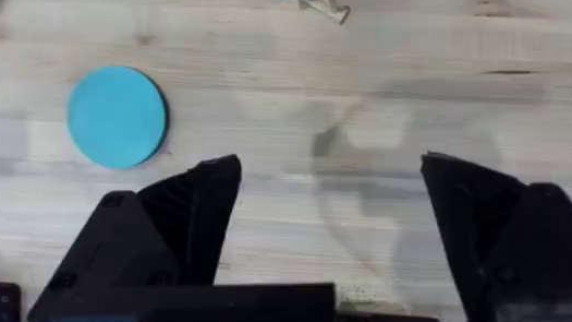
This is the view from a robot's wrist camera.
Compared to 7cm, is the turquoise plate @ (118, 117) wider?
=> yep
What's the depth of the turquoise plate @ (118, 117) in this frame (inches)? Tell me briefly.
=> Seen from the camera, the turquoise plate @ (118, 117) lies at a depth of 18in.
